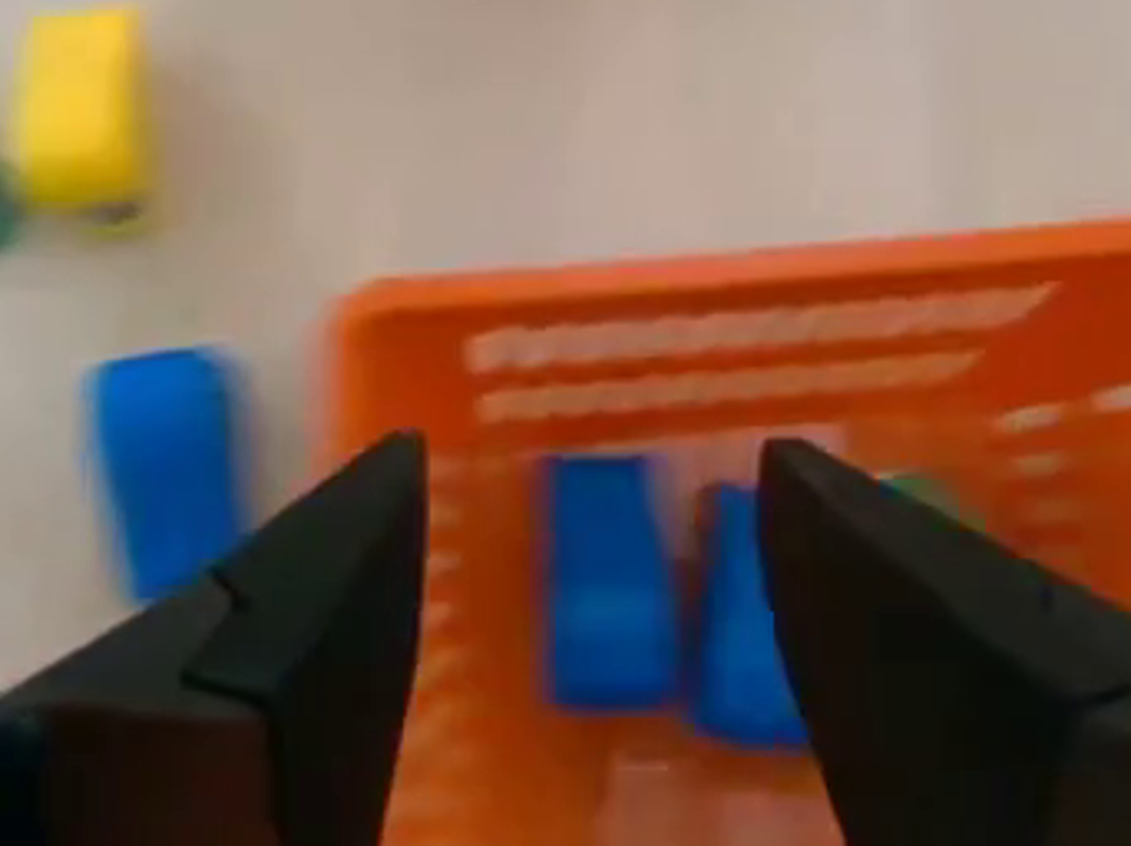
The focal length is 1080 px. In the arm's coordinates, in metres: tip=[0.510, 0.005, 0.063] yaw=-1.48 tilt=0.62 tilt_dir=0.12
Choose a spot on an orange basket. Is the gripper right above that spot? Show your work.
Orange basket: pixel (1026, 361)
Where the gripper would land: (583, 522)
Gap right in the image: about 0.065 m
Gap up in the image: about 0.022 m
Image right, in the arm's axes = (cos(yaw), sin(yaw)) = (cos(-1.48), sin(-1.48)) = (0.091, -0.996)
Image up, in the arm's axes = (-sin(yaw), cos(yaw)) = (0.996, 0.091)
Move = gap right * image right + gap up * image up = 0.065 * (0.091, -0.996) + 0.022 * (0.996, 0.091) = (0.028, -0.063) m
Goal = tip + move = (0.510, 0.005) + (0.028, -0.063) = (0.538, -0.058) m
Length of the move = sqrt(0.028^2 + (-0.063)^2) = 0.069 m
Lined up (within 0.02 m)? 0.069 >= 0.02, so no
